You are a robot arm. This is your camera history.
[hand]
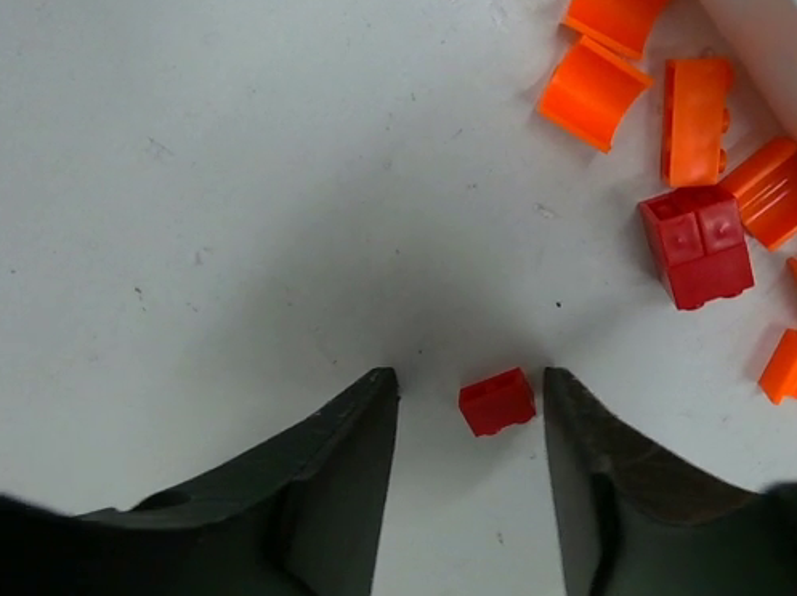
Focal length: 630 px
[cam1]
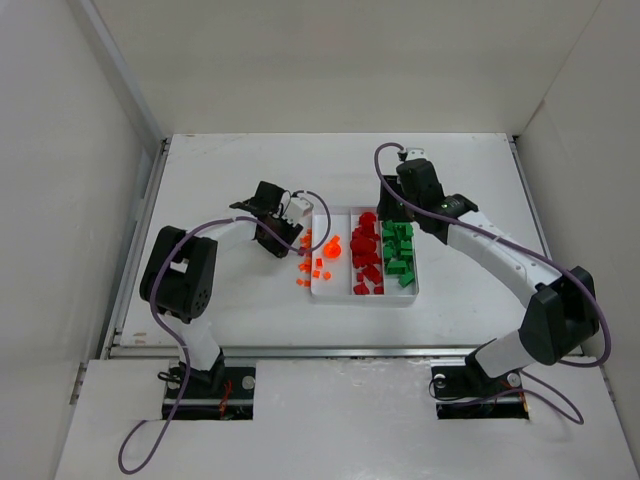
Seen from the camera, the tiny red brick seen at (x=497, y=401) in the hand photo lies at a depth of 145 mm.
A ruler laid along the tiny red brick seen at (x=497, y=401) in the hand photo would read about 17 mm.
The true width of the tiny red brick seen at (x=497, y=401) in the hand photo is 12 mm.
